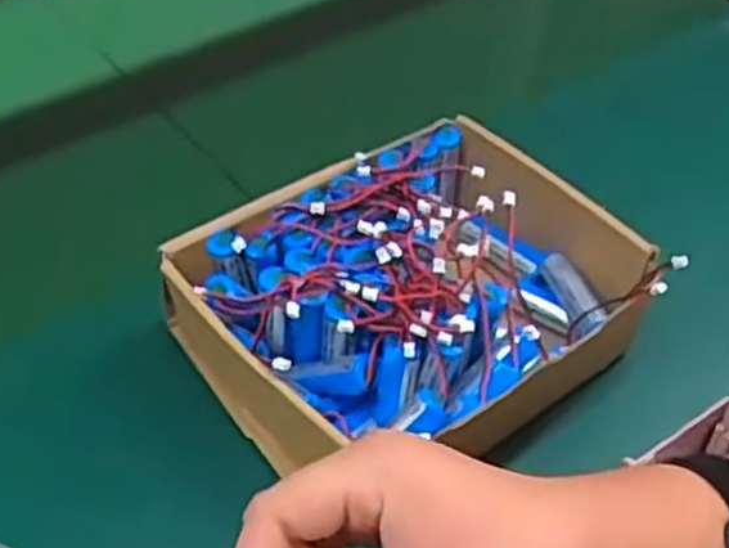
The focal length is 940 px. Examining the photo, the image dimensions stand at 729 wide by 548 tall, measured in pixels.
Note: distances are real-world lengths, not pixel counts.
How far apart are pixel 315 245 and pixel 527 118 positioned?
385 millimetres

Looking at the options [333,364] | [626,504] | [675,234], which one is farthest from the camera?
[675,234]

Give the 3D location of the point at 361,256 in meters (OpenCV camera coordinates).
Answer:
(-0.001, -0.009, 0.502)

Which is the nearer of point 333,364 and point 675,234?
point 333,364

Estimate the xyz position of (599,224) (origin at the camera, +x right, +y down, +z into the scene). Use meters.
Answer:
(0.134, -0.028, 0.531)

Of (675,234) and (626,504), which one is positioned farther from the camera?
(675,234)

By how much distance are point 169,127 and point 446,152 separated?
240 mm

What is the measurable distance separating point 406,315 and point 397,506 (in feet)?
0.490

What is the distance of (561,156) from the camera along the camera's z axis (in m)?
0.835

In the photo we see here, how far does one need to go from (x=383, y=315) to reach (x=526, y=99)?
1.403 feet

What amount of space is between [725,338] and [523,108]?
0.296m

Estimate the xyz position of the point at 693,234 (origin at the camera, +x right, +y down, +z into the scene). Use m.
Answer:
(0.295, -0.034, 0.834)

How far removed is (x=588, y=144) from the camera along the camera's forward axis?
0.833 metres

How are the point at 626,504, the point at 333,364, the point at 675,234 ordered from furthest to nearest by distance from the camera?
the point at 675,234, the point at 333,364, the point at 626,504

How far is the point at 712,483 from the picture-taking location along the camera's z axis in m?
0.354

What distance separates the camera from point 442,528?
1.044 ft

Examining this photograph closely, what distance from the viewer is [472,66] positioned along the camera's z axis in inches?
32.94

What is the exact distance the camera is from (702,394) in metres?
0.621

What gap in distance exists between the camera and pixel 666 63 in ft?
2.679

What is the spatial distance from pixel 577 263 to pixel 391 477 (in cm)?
27.5

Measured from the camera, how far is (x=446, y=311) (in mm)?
478

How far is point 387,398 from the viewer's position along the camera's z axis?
0.467 m
